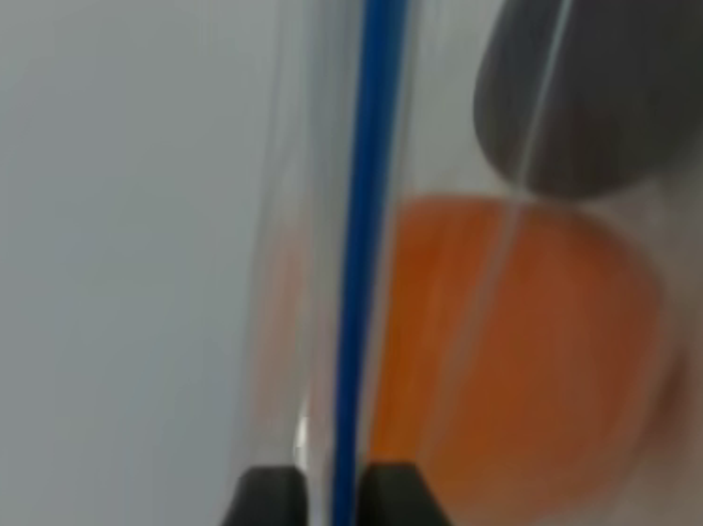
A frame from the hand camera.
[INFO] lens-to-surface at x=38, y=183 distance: 41 cm.
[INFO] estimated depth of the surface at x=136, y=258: 42 cm.
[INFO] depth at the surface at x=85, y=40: 41 cm.
